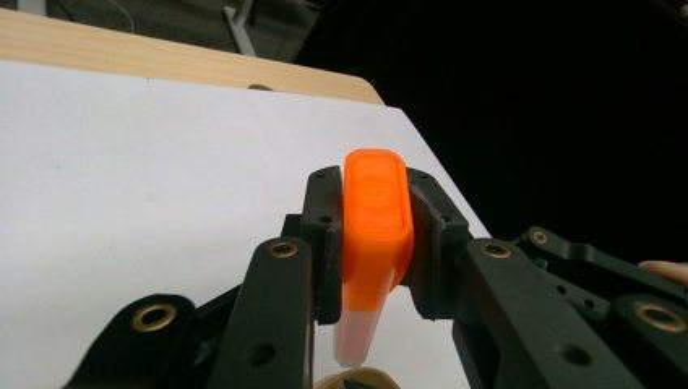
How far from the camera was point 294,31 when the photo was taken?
190.8 cm

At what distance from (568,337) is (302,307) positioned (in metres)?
0.041

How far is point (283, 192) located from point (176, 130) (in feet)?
0.373

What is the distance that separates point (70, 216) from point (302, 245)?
9.33 inches

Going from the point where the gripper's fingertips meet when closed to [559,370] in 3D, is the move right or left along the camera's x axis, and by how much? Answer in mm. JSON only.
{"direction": "right", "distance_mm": 19}

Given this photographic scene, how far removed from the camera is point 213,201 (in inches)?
11.87

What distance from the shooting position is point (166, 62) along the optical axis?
40.0cm

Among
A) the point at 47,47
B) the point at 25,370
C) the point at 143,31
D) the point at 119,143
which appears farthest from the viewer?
the point at 143,31

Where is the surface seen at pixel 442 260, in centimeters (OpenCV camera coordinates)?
(2.3, 1.5, 8.2)

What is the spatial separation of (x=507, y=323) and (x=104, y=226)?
26.9 centimetres

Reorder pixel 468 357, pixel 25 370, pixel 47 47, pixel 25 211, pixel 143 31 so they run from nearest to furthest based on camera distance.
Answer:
1. pixel 468 357
2. pixel 25 370
3. pixel 25 211
4. pixel 47 47
5. pixel 143 31

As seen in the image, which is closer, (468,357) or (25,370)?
(468,357)

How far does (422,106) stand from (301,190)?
0.821m

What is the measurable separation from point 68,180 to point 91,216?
1.31 inches

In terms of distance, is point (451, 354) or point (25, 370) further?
point (451, 354)

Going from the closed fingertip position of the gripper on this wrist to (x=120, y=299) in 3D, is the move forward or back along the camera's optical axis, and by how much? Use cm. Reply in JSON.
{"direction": "forward", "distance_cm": 11.1}

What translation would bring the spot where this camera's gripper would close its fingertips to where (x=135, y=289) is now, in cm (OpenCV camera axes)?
(-14.7, 6.0, 11.9)

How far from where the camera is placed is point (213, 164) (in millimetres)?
325

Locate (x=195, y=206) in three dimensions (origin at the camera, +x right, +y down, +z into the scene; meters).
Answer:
(-0.122, 0.010, 0.290)

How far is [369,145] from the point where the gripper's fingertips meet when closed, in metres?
0.377

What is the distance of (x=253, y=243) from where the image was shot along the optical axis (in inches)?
11.74

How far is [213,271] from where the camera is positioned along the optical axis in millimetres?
265

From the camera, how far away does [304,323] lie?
0.055 metres

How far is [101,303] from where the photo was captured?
0.216 metres

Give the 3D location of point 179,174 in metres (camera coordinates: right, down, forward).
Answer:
(-0.140, -0.018, 0.300)

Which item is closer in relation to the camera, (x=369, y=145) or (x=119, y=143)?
(x=119, y=143)

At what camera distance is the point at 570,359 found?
0.051 metres
